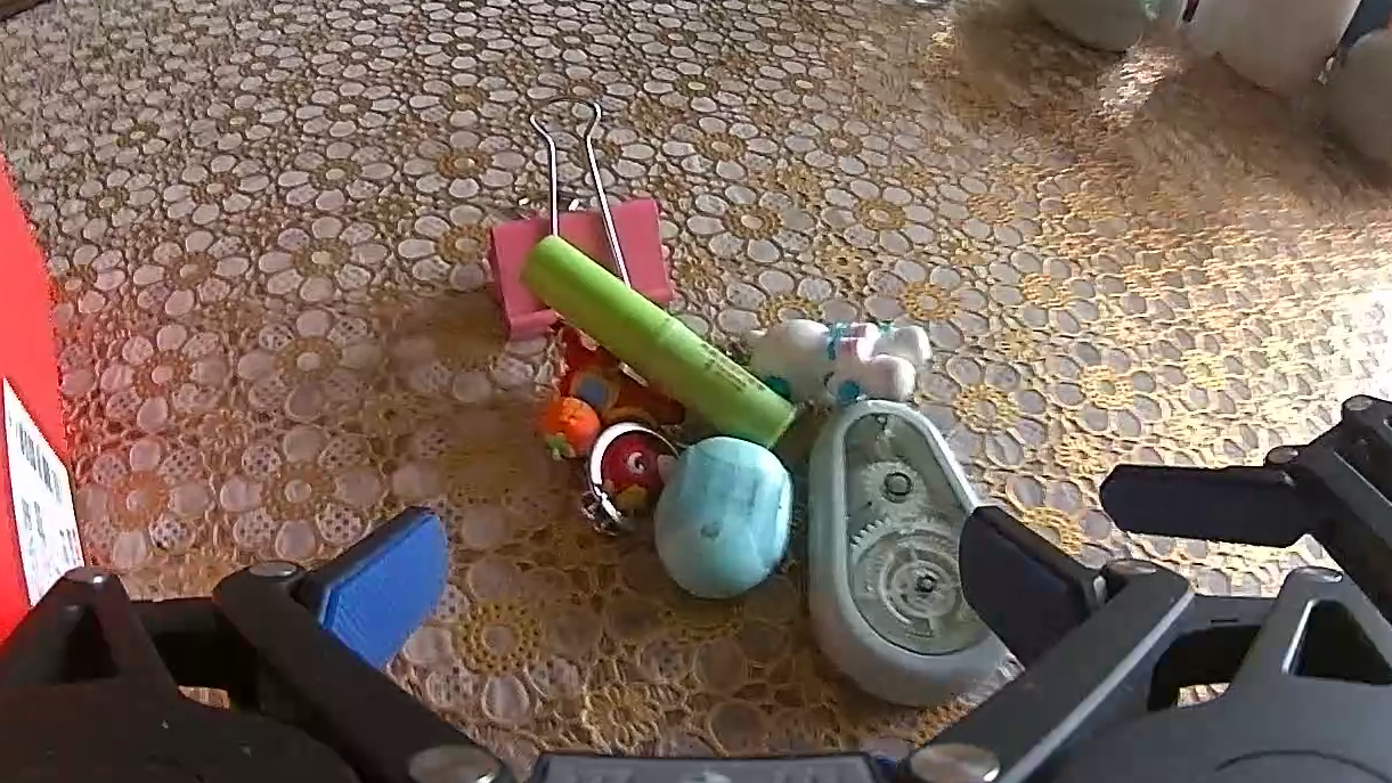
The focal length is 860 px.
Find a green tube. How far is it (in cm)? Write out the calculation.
Pixel: (659, 341)
Edge pixels: (528, 253), (780, 435)
Size in pixels = √((780 − 528)² + (435 − 253)²) = 311 px
True size ≈ 7.9 cm
Distance = focal length × true size / size in pixels = 860 × 7.9 / 311 = 21.8 cm
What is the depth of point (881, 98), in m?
0.364
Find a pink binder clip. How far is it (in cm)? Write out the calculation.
Pixel: (638, 245)
Edge pixels: (490, 236), (646, 198)
Size in pixels = √((646 − 490)² + (236 − 198)²) = 161 px
True size ≈ 4.7 cm
Distance = focal length × true size / size in pixels = 860 × 4.7 / 161 = 25.1 cm
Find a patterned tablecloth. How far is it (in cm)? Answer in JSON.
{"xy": [1057, 236], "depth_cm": 31.1}
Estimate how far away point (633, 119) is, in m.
0.330
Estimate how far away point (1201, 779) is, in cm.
4.8
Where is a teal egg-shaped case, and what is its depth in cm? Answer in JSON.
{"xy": [722, 516], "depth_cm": 18.6}
